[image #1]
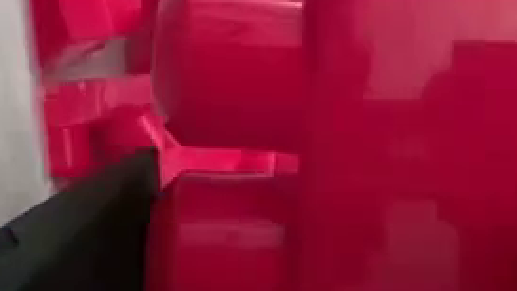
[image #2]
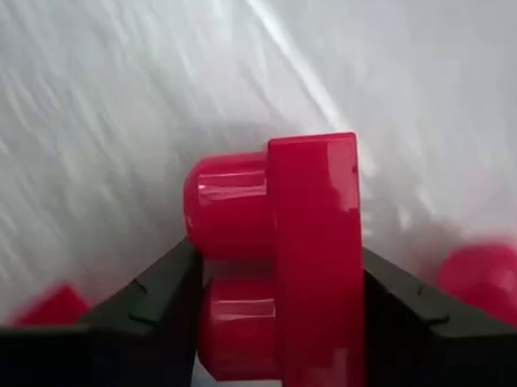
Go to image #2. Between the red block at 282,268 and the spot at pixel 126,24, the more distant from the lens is the spot at pixel 126,24.
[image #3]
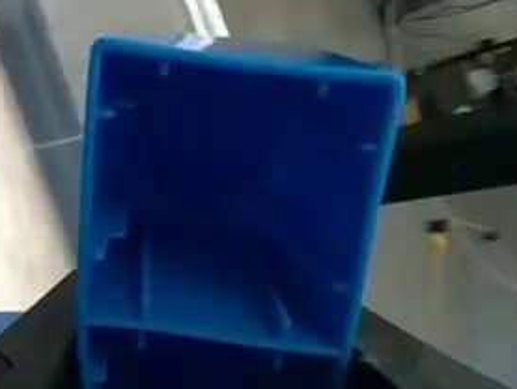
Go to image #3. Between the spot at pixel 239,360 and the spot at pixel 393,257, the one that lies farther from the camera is the spot at pixel 393,257.
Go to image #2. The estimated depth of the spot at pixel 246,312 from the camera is 9 centimeters.
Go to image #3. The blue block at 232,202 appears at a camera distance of 9 centimeters.
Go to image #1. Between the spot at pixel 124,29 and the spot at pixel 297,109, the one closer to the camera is the spot at pixel 297,109.
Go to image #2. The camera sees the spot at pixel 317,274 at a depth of 8 centimeters.
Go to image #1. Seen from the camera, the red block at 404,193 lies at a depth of 8 centimeters.
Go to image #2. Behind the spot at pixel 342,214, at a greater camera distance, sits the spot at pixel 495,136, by 4 centimeters.
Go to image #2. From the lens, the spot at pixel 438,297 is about 7 centimeters away.
